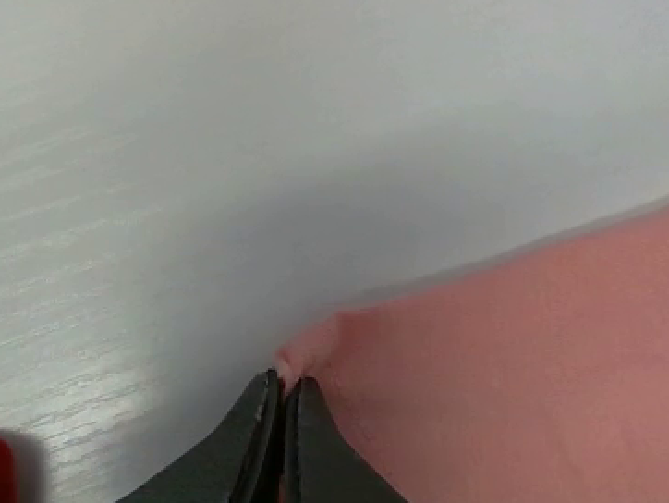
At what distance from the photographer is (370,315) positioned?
159mm

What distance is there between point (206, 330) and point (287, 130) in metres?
0.048

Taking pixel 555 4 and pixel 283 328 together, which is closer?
pixel 283 328

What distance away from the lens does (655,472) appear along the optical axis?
0.527 ft

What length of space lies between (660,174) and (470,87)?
0.164 ft

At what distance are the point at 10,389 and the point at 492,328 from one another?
0.104 m

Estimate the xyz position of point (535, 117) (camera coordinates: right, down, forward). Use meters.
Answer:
(0.046, -0.031, 0.172)

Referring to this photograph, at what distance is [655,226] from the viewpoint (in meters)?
0.171

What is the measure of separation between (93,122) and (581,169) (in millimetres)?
111

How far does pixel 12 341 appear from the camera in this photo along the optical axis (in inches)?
5.80

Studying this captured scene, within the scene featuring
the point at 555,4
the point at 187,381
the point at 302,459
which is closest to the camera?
the point at 302,459

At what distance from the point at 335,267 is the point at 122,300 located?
46mm

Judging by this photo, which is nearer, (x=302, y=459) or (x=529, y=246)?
(x=302, y=459)

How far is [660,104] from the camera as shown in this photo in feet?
0.580

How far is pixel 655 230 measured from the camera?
0.171 m

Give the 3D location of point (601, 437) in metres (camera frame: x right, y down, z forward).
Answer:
(0.060, 0.041, 0.160)

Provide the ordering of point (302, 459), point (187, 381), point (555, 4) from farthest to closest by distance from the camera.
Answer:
point (555, 4), point (187, 381), point (302, 459)

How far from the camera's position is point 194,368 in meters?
0.152

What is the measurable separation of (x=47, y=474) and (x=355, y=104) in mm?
104

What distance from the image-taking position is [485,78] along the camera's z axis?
17.1 cm

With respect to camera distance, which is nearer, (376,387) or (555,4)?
(376,387)

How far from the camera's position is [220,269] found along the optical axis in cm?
15.6

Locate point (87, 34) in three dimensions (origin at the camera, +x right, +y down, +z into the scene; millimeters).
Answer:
(-54, -47, 159)
